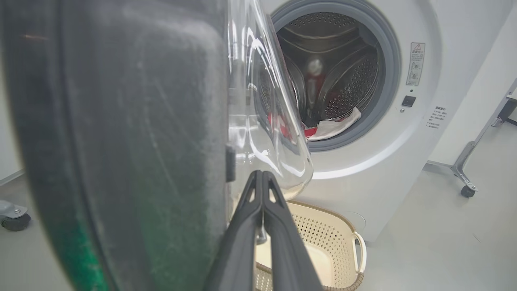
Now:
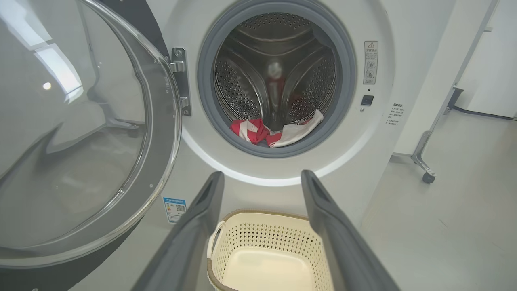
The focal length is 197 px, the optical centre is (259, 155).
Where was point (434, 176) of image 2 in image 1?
[474, 190]
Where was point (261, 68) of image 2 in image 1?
[302, 64]
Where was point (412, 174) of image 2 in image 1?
[450, 185]
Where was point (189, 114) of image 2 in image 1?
[233, 103]
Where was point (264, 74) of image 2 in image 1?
[304, 70]
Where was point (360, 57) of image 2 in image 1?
[405, 58]
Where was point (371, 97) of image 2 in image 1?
[413, 98]
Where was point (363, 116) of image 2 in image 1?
[402, 117]
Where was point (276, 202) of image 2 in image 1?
[304, 193]
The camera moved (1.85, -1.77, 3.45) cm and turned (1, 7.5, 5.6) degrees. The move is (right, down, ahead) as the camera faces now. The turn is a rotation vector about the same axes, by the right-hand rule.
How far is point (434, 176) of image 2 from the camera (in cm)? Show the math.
Same point in image 1: (474, 190)
Lens distortion: too large to triangulate
Depth by eye ≈ 96.9 cm
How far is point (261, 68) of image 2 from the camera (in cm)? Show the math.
Same point in image 1: (302, 64)
Lens distortion: small
Corrected for the turn = (302, 64) rotated by (-1, -7.5, -5.6) degrees = (267, 67)
Disparity in x = 267 - 261 = 6 px, too small to triangulate
Depth by eye ≈ 67.2 cm
